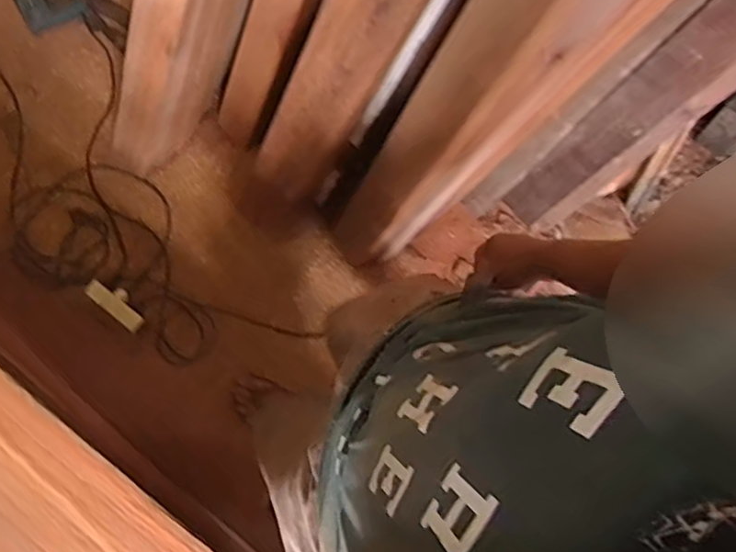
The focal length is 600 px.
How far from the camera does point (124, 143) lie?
137.7cm

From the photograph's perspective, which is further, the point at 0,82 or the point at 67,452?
the point at 0,82

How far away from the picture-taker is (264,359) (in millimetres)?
1445

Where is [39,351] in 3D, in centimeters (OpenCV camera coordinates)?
(-78.8, 18.3, 134.2)

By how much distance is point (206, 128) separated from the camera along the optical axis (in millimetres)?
1453

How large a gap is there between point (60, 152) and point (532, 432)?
1427 millimetres

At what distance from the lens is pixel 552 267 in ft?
2.310

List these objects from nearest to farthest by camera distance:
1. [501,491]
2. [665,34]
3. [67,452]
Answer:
[501,491], [67,452], [665,34]

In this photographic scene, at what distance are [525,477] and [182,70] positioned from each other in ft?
3.701

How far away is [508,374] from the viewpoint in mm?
376

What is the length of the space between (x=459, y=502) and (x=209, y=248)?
47.84 inches

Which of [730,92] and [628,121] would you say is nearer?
[730,92]

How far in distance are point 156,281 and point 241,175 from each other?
1.112 feet

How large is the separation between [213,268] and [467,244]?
0.632 meters

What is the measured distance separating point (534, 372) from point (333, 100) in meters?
0.793

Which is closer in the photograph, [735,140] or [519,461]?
[519,461]

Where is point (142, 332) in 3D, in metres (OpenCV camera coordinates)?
(-0.557, 0.140, 1.421)

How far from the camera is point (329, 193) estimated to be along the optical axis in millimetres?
1412

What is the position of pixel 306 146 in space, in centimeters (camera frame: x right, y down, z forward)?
(-12.6, -25.6, 117.0)

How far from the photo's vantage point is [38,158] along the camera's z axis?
53.76 inches

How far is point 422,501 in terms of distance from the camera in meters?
0.376

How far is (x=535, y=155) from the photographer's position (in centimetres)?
133.3

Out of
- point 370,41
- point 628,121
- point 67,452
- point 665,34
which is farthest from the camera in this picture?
point 628,121
